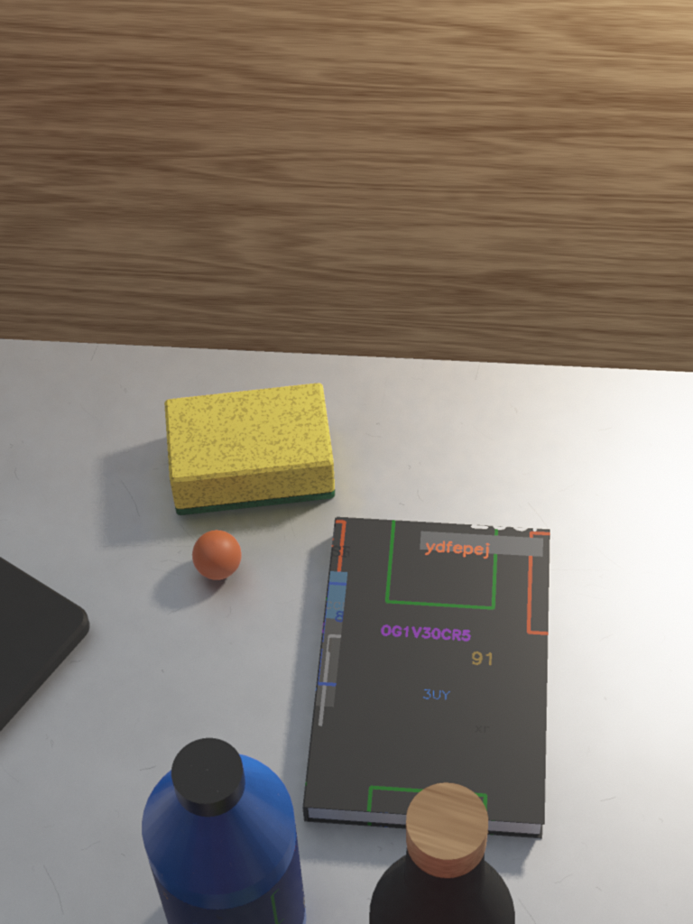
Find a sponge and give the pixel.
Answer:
(249,448)

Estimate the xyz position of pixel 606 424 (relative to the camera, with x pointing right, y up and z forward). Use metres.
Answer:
(0.157, 0.023, 1.001)

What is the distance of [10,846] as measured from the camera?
850 mm

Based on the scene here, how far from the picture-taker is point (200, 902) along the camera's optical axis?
0.720 m

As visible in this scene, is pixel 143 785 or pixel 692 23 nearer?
pixel 143 785

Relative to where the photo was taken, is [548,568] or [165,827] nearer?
[165,827]

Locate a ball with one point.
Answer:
[217,555]

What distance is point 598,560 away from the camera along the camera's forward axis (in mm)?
943

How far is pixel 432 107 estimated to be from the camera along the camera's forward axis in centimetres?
118.9

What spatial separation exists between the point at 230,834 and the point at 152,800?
0.047 metres

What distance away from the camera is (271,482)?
3.124 feet

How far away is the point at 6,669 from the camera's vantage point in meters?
0.898

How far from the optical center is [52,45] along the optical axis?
1173mm

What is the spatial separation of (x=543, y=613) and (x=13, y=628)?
0.291 m

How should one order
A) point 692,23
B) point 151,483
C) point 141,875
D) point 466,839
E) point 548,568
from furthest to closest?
1. point 692,23
2. point 151,483
3. point 548,568
4. point 141,875
5. point 466,839

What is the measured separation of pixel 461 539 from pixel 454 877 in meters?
0.340

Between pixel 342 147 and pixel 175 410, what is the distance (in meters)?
0.342

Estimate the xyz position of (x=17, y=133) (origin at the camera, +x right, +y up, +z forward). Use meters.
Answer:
(-0.247, 0.247, 1.244)

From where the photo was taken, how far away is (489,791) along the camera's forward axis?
33.14 inches
